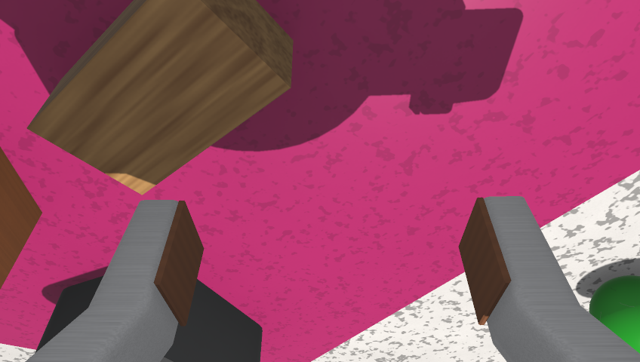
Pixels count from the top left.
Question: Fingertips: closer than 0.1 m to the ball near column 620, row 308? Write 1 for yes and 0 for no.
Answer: 0

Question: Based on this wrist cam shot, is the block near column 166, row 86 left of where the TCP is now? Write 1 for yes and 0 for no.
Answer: 1

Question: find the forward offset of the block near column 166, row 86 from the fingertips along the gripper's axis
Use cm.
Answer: approx. 2.1 cm

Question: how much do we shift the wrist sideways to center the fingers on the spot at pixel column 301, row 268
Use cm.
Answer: 1.2 cm left

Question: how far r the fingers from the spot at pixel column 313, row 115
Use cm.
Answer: approx. 4.5 cm

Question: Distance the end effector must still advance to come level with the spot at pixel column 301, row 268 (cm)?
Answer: approx. 4.5 cm

